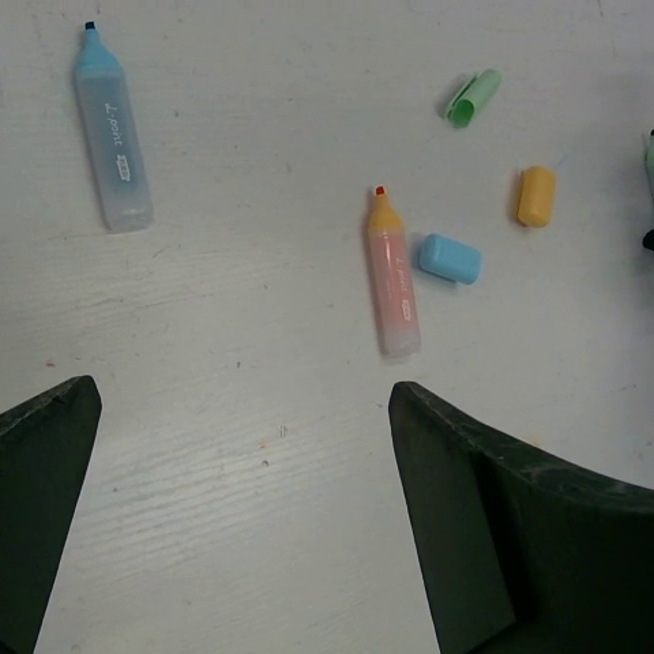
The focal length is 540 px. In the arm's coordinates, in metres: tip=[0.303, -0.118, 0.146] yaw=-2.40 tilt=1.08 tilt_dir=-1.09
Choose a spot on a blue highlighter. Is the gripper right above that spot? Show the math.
Blue highlighter: pixel (112, 136)
Going straight down, the gripper lands at: (140, 398)
Gap right in the picture ≈ -0.023 m
Gap up in the picture ≈ 0.124 m
Picture right, in the arm's axes = (cos(yaw), sin(yaw)) = (cos(-2.40), sin(-2.40)) = (-0.737, -0.675)
Picture up, in the arm's axes = (-sin(yaw), cos(yaw)) = (0.675, -0.737)
Move = gap right × picture right + gap up × picture up = -0.023 × (-0.737, -0.675) + 0.124 × (0.675, -0.737) = (0.101, -0.076) m
New position = tip + move = (0.303, -0.118) + (0.101, -0.076) = (0.404, -0.194) m
Distance to move = √(0.101² + (-0.076)²) = 0.126 m
Lined up (within 0.02 m)? 0.126 ≥ 0.02, so no
